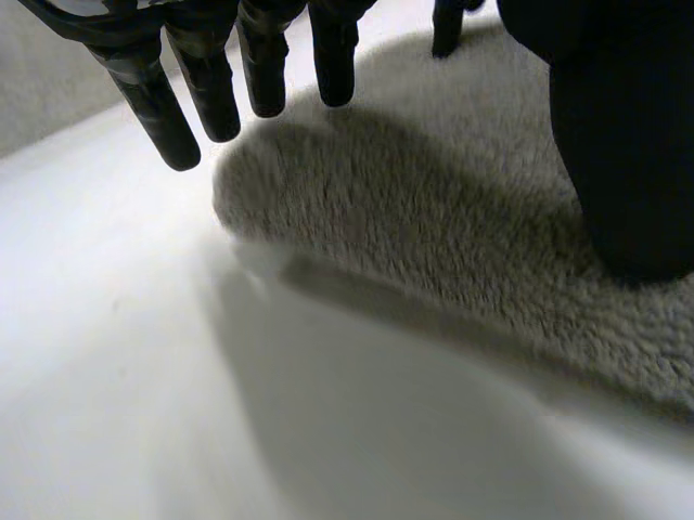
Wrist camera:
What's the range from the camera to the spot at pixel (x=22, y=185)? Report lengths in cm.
40.9 cm
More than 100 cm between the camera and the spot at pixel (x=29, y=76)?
nope
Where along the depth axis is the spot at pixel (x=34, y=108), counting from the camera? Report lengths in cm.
57.0 cm
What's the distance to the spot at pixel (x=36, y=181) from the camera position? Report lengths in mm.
411 mm
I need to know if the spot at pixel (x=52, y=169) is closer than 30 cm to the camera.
nope
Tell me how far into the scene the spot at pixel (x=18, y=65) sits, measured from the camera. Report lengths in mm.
542 mm
